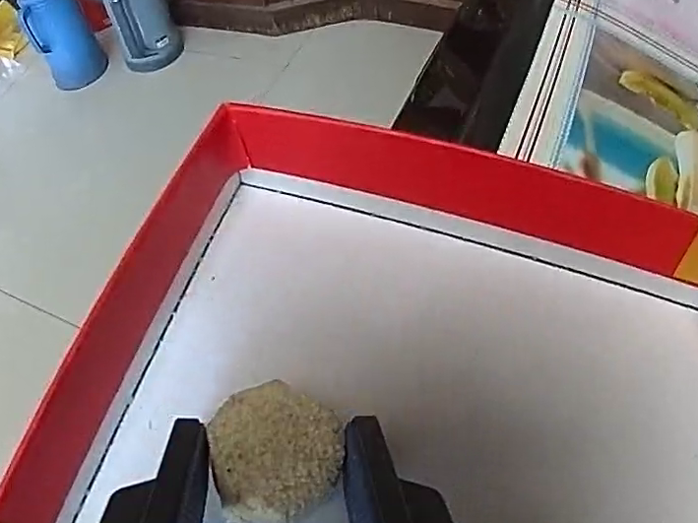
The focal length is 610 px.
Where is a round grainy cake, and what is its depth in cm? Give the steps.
Pixel: (275, 443)
Endpoints: (235, 516), (305, 396)
Apparent size = √((305 - 235)² + (516 - 396)²) = 139 px
Physical size ≈ 2.8 cm
Distance = focal length × physical size / apparent size = 610 × 2.8 / 139 = 12.3 cm
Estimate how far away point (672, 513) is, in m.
0.11
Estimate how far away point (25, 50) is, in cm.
168.2
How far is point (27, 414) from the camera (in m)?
1.02
